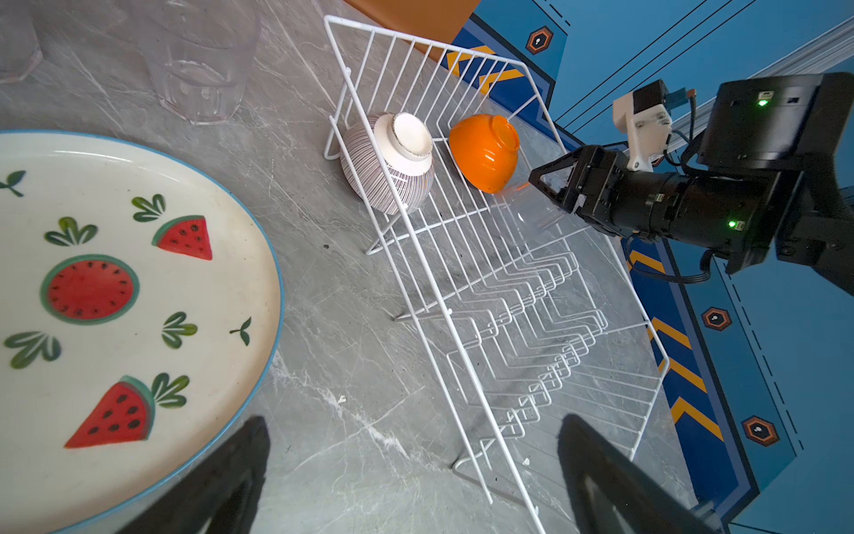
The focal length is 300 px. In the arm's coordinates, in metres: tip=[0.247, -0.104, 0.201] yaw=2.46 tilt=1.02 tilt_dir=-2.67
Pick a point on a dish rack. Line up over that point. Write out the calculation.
Dish rack: at (508, 321)
Going straight down, the gripper lands at: (280, 418)
Offset right in the image ≈ 0.278 m
Offset up in the image ≈ 0.108 m
Image right, in the arm's axes = (cos(yaw), sin(yaw)) = (cos(2.46), sin(2.46)) = (-0.777, 0.630)
Image up, in the arm's axes = (-sin(yaw), cos(yaw)) = (-0.630, -0.777)
Move = offset right × image right + offset up × image up = 0.278 × (-0.777, 0.630) + 0.108 × (-0.630, -0.777) = (-0.284, 0.091) m
New position = tip + move = (0.247, -0.104) + (-0.284, 0.091) = (-0.037, -0.013) m
Length of the move = √((-0.284)² + 0.091²) = 0.298 m
Lined up before moving (within 0.02 m)? 0.298 ≥ 0.02, so no
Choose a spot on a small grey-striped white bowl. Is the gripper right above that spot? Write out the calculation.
Small grey-striped white bowl: at (413, 186)
Going straight down, the gripper lands at: (280, 418)
Offset right in the image ≈ 0.082 m
Offset up in the image ≈ 0.205 m
Image right, in the arm's axes = (cos(yaw), sin(yaw)) = (cos(2.46), sin(2.46)) = (-0.777, 0.630)
Image up, in the arm's axes = (-sin(yaw), cos(yaw)) = (-0.630, -0.777)
Move = offset right × image right + offset up × image up = 0.082 × (-0.777, 0.630) + 0.205 × (-0.630, -0.777) = (-0.193, -0.108) m
New position = tip + move = (0.247, -0.104) + (-0.193, -0.108) = (0.054, -0.212) m
Length of the move = √((-0.193)² + (-0.108)²) = 0.221 m
Lined up (within 0.02 m)? 0.221 ≥ 0.02, so no
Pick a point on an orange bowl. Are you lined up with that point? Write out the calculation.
Orange bowl: at (485, 138)
Going straight down, the gripper lands at: (280, 418)
Offset right in the image ≈ 0.192 m
Offset up in the image ≈ 0.321 m
Image right, in the arm's axes = (cos(yaw), sin(yaw)) = (cos(2.46), sin(2.46)) = (-0.777, 0.630)
Image up, in the arm's axes = (-sin(yaw), cos(yaw)) = (-0.630, -0.777)
Move = offset right × image right + offset up × image up = 0.192 × (-0.777, 0.630) + 0.321 × (-0.630, -0.777) = (-0.351, -0.128) m
New position = tip + move = (0.247, -0.104) + (-0.351, -0.128) = (-0.104, -0.232) m
Length of the move = √((-0.351)² + (-0.128)²) = 0.374 m
Lined up (within 0.02 m)? 0.374 ≥ 0.02, so no
